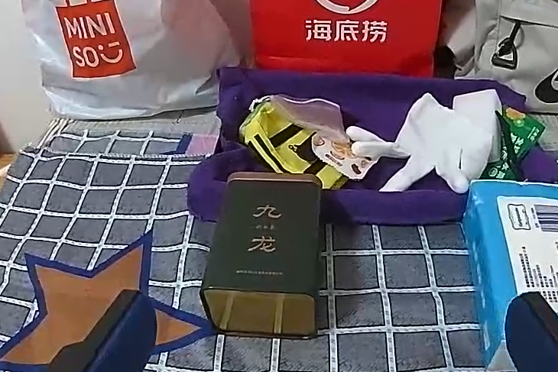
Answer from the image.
Q: Does a band rising from the image's bottom edge touch the yellow pouch before it touches the blue tissue pack?
A: No
Q: Suppose a toy car drives from the white gloves straight to the photo's left side. Does it have to cross the middle of the photo?
A: Yes
Q: Turn this picture through a half turn: is the blue tissue pack then on the right or left of it?
A: Left
Q: In a pixel editor, which arrow, right or left, would you hold to drag a marker placed on the orange star over to the green packet at 515,142?
A: Right
Q: From the camera's view, is the claim 'the yellow pouch is not left of the blue tissue pack' mistaken?
A: Yes
